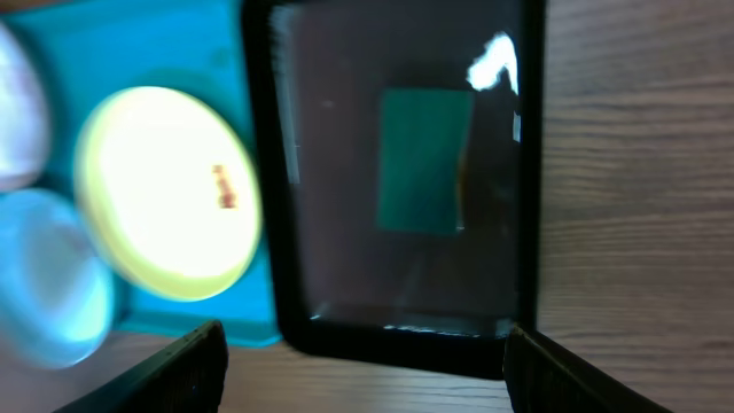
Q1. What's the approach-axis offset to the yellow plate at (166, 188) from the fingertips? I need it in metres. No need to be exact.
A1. about 0.24 metres

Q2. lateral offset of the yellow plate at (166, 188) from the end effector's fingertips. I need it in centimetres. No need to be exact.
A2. left 18 centimetres

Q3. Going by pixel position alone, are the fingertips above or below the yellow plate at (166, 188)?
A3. below

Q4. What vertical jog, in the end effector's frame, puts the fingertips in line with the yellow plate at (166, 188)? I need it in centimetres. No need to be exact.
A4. down 5 centimetres

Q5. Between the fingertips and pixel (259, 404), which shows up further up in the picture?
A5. the fingertips

